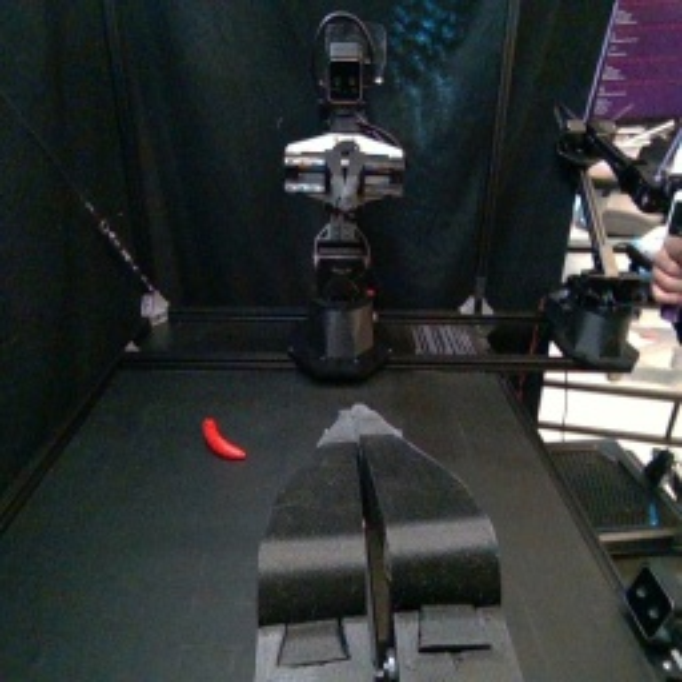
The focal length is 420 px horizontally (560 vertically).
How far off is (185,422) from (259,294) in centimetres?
40.0

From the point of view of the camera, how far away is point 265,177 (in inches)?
37.60

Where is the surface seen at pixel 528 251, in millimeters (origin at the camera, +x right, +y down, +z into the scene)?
(451, -161, 996)

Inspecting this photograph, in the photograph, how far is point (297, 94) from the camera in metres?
0.903

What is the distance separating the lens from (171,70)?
2.941 feet

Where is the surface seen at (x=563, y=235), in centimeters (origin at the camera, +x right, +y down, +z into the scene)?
(52.8, -18.7, 98.2)

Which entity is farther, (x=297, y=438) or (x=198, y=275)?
(x=198, y=275)

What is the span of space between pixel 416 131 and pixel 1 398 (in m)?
0.834

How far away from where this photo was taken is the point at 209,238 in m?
1.000

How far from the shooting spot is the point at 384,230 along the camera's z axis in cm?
98.8

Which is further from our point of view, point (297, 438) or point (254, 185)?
point (254, 185)

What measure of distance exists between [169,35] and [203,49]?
0.075 metres

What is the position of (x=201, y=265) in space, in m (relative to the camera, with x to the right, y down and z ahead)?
(-0.343, -0.139, 1.020)

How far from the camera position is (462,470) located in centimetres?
58.9

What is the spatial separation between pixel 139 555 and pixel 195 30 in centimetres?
78.5

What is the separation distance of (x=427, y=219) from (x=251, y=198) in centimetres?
41.3

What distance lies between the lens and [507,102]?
0.895 meters

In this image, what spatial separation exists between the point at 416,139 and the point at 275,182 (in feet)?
1.076

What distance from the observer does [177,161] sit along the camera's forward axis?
0.951 metres

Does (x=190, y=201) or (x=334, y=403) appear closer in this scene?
(x=334, y=403)

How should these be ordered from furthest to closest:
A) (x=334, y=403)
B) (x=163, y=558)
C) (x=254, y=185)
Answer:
(x=254, y=185)
(x=334, y=403)
(x=163, y=558)

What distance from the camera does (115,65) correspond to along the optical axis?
84.5 cm

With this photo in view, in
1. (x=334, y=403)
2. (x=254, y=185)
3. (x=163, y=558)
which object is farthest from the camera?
(x=254, y=185)
